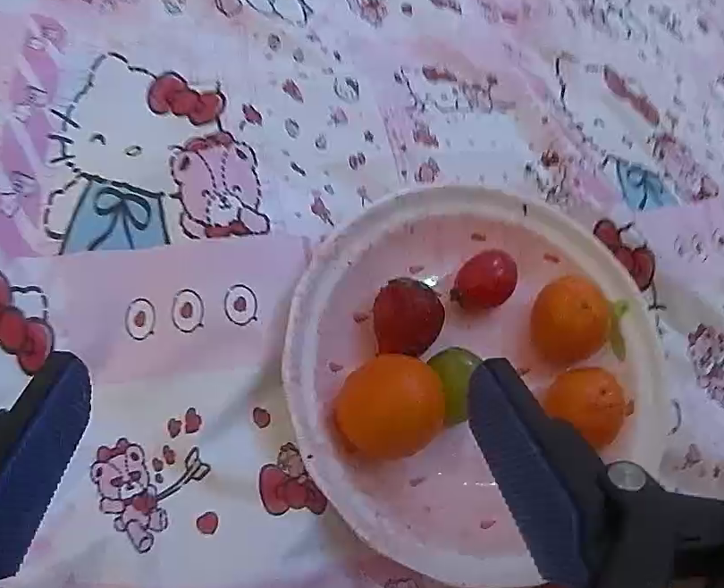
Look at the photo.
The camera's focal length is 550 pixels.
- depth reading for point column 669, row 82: 397 mm
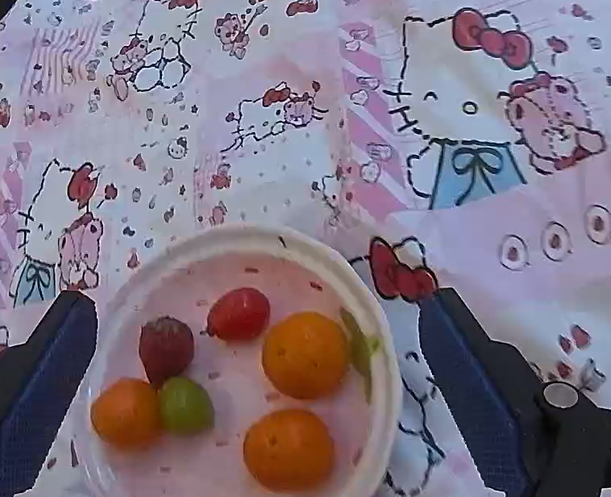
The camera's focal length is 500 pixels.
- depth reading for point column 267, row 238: 278 mm
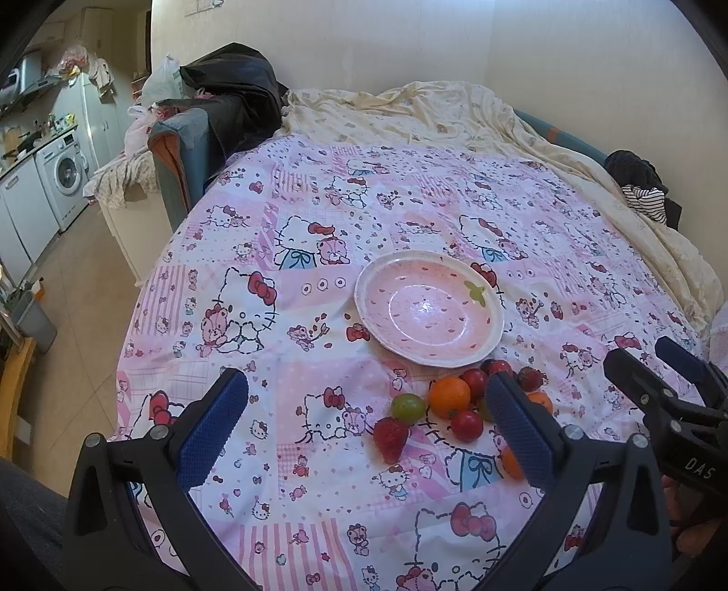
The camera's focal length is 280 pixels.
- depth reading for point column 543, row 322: 359 mm
